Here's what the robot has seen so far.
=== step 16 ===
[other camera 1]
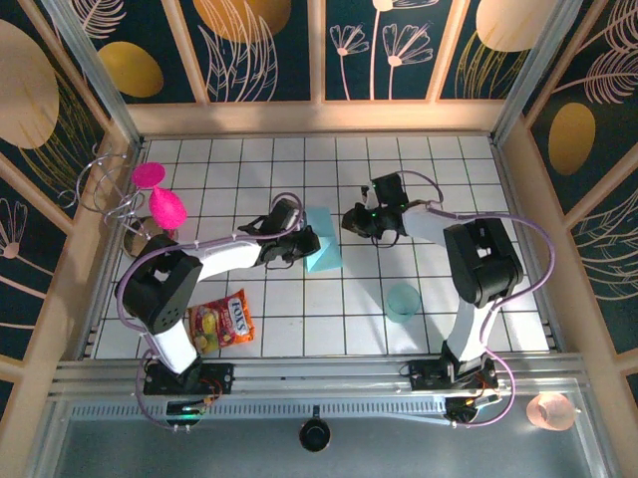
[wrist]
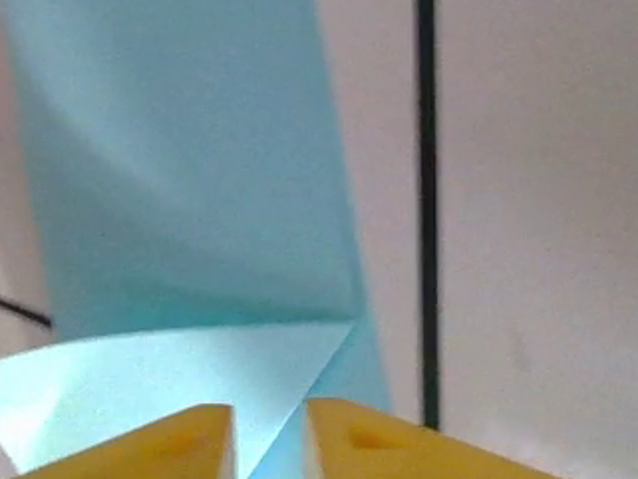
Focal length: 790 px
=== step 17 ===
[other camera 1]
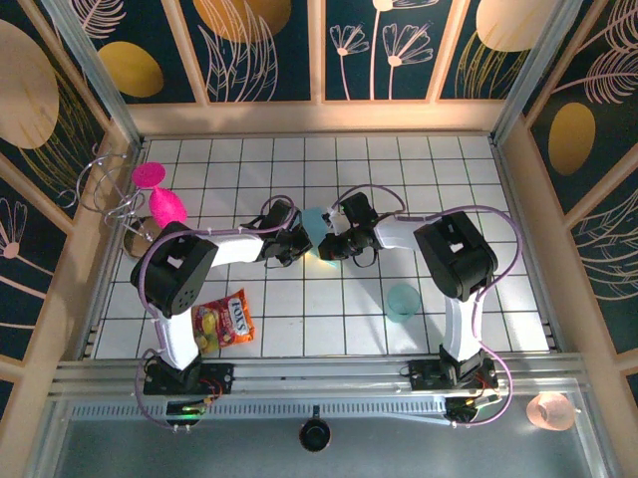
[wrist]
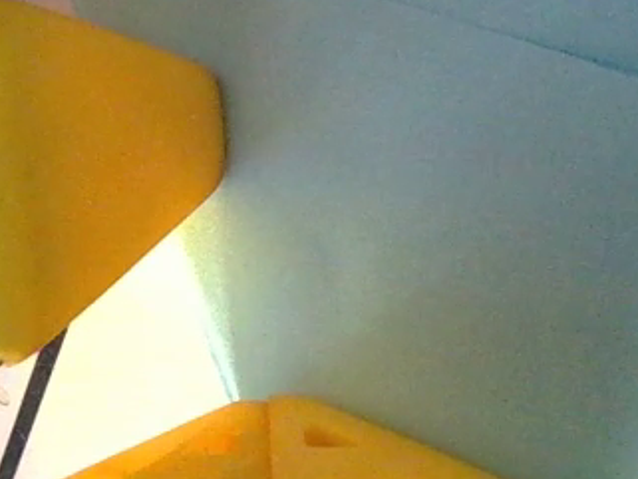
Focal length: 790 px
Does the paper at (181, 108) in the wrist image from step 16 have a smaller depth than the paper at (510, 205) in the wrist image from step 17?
No
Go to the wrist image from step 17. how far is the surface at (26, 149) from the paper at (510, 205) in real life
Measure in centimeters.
4.6 cm
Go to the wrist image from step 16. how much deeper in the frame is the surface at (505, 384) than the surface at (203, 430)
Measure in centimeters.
4.5 cm
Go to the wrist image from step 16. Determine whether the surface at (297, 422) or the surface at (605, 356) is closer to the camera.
The surface at (605, 356)
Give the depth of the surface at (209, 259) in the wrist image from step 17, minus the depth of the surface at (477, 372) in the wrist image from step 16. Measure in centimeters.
-3.0 cm
